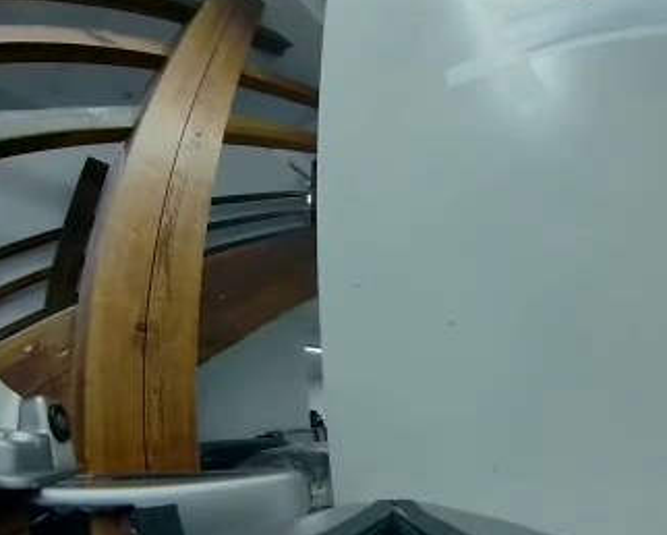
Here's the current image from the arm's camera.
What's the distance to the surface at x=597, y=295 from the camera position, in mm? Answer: 93 millimetres
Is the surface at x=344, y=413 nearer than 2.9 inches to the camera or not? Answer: no
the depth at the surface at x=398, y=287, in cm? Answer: 15.8 centimetres
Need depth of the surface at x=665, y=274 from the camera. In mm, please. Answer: 77 millimetres
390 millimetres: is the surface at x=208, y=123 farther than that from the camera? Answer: yes
